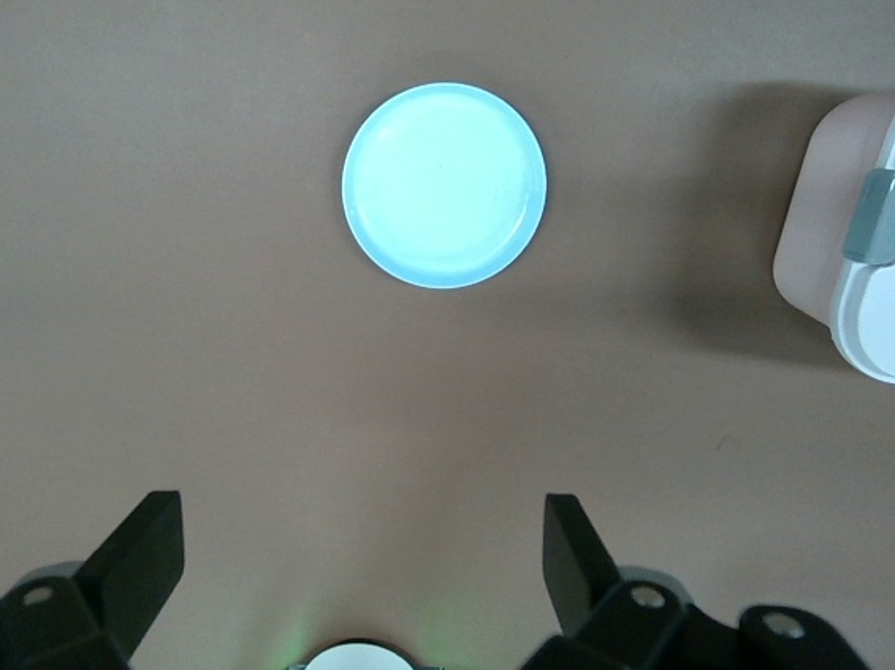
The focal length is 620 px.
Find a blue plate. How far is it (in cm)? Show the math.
Position in the image: (444, 171)
Edges: (444, 83), (444, 287)
Size in pixels = 287 - 83 = 204 px
Actual size ~ 18.4 cm
Distance = focal length * actual size / size in pixels = 620 * 18.4 / 204 = 55.9 cm
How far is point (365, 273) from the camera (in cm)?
59.8
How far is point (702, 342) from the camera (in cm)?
60.6
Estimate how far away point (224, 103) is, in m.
0.559
